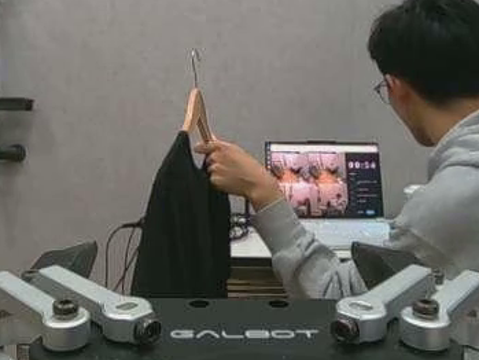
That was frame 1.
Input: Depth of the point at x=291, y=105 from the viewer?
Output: It's roughly 6.0 ft from the lens.
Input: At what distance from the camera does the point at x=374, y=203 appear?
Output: Close to 5.4 ft.
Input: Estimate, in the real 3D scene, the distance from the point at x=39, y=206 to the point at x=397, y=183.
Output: Looks like 4.0 ft.
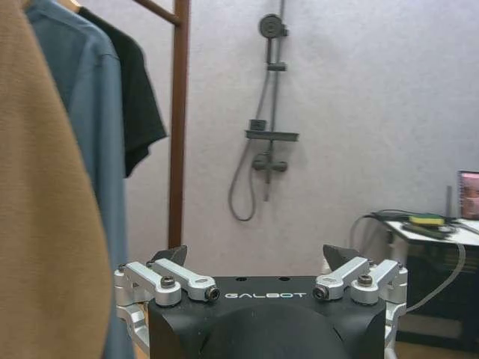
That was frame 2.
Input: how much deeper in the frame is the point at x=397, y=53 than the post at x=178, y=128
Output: Close to 2.1 ft.
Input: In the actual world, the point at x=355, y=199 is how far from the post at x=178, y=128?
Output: Somewhere around 3.8 ft.
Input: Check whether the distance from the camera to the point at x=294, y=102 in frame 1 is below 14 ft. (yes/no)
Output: Yes.
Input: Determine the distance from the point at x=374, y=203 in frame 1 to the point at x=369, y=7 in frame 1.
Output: About 2.2 ft, straight-line.
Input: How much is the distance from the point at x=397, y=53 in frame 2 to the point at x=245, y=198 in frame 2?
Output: About 3.7 ft, straight-line.
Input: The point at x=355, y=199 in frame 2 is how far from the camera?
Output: It's 5.4 ft away.
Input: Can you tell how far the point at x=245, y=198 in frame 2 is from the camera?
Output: Roughly 5.7 ft.
